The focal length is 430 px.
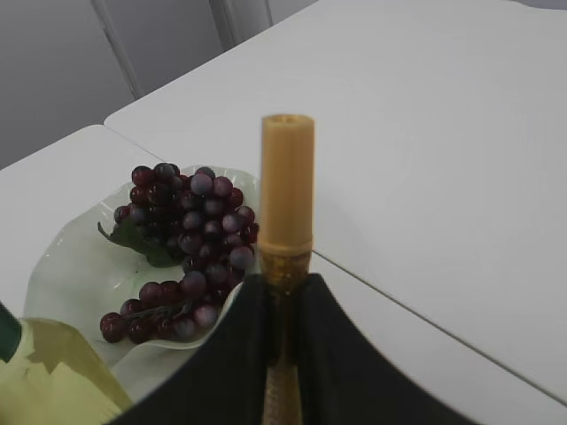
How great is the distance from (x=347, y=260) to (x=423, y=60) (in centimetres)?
39.6

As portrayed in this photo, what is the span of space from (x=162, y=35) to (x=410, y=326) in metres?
1.138

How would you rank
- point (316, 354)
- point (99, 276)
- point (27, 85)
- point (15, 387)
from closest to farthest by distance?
1. point (316, 354)
2. point (15, 387)
3. point (99, 276)
4. point (27, 85)

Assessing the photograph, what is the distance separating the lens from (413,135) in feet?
1.626

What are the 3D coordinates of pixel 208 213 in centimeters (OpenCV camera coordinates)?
(-6.7, 1.6, 37.8)

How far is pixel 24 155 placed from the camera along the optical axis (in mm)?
1115

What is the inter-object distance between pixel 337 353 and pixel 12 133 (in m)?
1.221

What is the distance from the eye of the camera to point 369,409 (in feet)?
0.204

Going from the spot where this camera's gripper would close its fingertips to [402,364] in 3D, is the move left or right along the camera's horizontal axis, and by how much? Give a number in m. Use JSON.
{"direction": "right", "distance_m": 0.079}

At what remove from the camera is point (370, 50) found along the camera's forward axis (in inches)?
28.18

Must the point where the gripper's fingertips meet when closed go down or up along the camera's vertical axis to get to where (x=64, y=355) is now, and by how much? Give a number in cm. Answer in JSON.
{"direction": "down", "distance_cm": 4.8}

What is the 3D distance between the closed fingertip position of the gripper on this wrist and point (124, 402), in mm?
174

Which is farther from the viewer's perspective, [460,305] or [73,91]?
[73,91]

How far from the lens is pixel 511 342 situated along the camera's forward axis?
0.942ft

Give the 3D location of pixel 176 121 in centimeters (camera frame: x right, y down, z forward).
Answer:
(-16.7, -11.3, 66.8)

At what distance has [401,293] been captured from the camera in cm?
33.6

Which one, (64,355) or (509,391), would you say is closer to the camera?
(64,355)

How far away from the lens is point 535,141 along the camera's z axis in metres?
0.440

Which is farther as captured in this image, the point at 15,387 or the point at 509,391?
the point at 509,391

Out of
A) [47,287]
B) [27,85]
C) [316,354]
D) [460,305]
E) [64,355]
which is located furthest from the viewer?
[27,85]

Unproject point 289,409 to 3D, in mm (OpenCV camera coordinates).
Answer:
(1, 57, 116)

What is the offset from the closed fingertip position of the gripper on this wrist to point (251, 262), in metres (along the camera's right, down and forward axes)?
(-0.027, 0.029, 0.234)

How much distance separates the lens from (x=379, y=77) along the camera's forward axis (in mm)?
630

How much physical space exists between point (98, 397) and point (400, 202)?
0.977ft

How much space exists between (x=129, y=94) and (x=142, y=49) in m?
0.125

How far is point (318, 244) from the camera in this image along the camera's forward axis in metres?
0.397

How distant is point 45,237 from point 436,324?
0.430 meters
